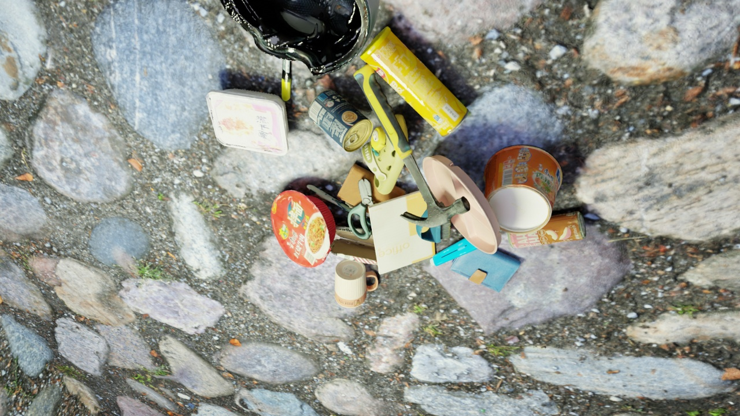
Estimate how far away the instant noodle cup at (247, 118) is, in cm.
112.9
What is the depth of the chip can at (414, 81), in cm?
95.4
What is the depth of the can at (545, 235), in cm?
109.0
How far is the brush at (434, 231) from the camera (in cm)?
114.1
